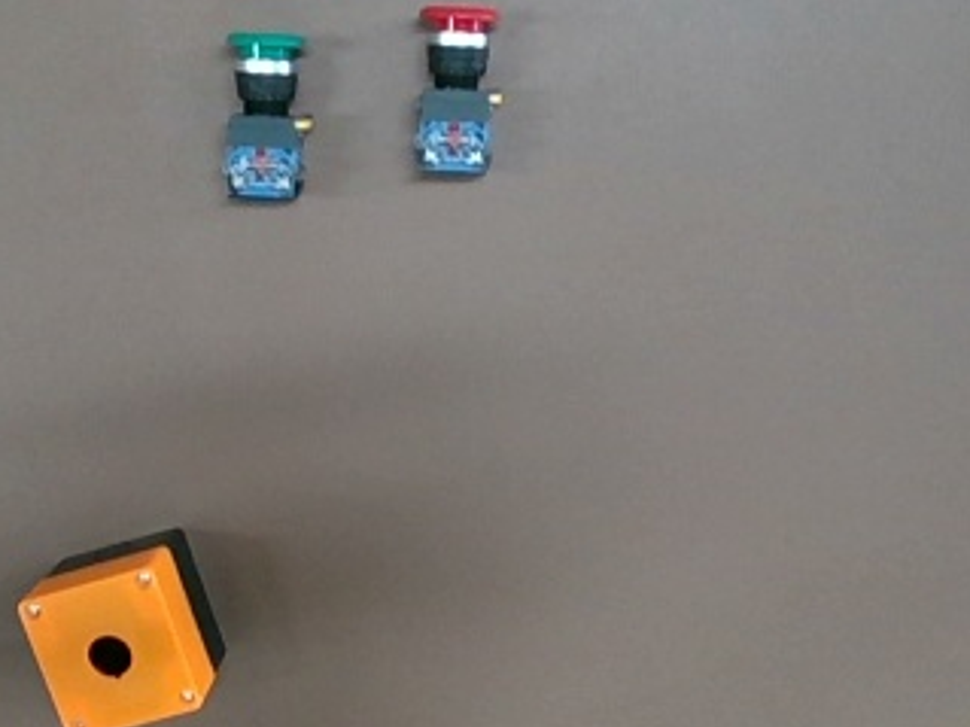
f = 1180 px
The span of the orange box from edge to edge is 9 cm.
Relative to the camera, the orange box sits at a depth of 58 cm.
